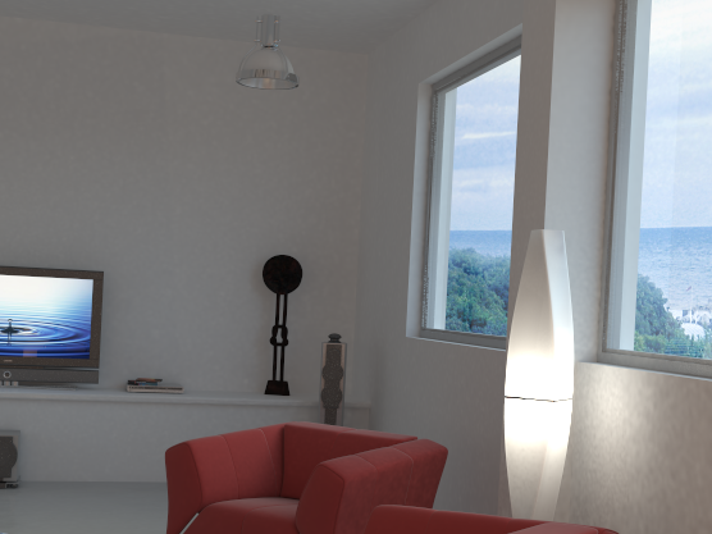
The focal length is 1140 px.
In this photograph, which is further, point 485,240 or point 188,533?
point 485,240

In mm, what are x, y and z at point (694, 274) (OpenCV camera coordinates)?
(1379, 32, 4627)

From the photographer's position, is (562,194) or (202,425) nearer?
(562,194)

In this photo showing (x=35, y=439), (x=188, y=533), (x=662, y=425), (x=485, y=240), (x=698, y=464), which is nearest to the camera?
(x=698, y=464)

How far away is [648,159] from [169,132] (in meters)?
4.99

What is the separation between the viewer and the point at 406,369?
315 inches

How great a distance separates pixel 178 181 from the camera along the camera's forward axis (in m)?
9.18

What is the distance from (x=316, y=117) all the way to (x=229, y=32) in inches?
39.4

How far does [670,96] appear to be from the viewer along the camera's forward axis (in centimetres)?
491

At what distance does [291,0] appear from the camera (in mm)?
7979

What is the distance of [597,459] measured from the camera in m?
5.08

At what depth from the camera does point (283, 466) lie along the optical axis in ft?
20.2

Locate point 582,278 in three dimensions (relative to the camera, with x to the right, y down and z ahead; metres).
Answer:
(1.07, 0.06, 5.36)

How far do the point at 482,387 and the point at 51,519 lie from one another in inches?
109

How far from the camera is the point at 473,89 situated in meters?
7.37

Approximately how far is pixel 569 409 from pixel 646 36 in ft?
5.63

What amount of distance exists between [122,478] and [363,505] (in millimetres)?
3644

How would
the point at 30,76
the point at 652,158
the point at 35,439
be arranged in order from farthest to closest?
the point at 30,76 → the point at 35,439 → the point at 652,158

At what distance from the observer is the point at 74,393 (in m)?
8.34

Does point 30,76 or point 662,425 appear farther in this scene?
point 30,76

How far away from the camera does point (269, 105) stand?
936 centimetres

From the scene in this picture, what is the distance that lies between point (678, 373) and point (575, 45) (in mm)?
1664

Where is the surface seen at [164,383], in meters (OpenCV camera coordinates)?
(-1.53, 0.93, 9.05)
